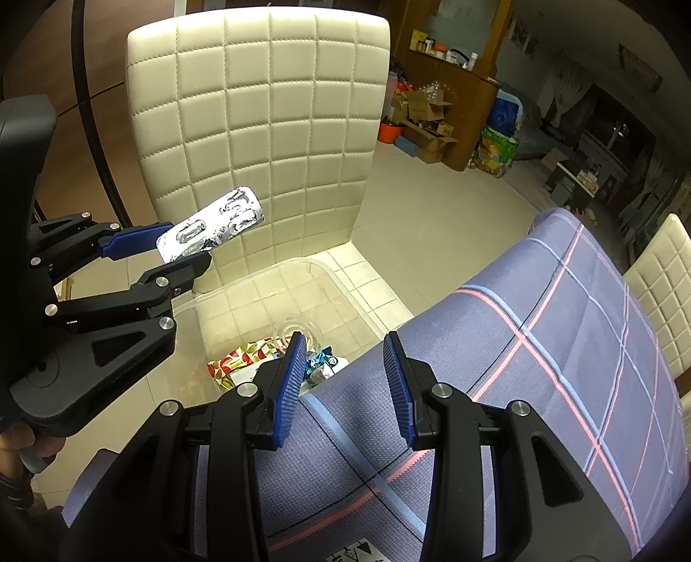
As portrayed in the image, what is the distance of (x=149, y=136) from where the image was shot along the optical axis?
0.744 ft

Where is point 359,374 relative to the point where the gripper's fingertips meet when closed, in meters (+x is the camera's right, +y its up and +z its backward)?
(0.008, -0.026, -0.035)

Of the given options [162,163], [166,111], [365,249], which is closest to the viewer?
[166,111]

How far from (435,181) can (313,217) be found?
1605 millimetres

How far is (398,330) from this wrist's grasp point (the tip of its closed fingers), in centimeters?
8.6

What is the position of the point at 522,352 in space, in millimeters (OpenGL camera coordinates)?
(147, -63, -180)

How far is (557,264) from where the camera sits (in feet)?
0.858

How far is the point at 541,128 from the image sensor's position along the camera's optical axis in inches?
138.63

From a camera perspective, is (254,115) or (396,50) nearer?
(254,115)

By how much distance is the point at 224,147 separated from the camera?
12.32 inches

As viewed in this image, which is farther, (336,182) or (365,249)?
(365,249)

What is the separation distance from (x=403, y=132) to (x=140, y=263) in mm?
2125

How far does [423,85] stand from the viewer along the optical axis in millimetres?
1769

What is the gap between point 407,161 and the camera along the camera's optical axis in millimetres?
1932

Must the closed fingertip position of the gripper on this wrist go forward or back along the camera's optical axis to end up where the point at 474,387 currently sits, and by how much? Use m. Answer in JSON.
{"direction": "forward", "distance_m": 0.029}

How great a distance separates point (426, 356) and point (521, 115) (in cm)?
284.2

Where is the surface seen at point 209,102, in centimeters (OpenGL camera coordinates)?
(-17.3, 22.3, -25.4)

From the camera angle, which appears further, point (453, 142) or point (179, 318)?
point (453, 142)

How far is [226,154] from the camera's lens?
1.058 ft

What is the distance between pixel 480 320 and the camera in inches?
7.61

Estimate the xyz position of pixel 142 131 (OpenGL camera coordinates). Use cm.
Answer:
(-24.7, 17.8, -21.6)

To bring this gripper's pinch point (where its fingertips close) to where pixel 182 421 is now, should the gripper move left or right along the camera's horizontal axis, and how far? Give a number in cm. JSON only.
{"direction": "left", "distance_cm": 4.9}

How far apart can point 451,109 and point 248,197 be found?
221.7cm

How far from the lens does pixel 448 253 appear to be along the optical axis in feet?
4.502

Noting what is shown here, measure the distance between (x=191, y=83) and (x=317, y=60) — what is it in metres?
0.177

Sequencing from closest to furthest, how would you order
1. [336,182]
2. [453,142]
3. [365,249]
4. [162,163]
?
1. [162,163]
2. [336,182]
3. [365,249]
4. [453,142]

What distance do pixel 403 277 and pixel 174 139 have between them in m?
1.101
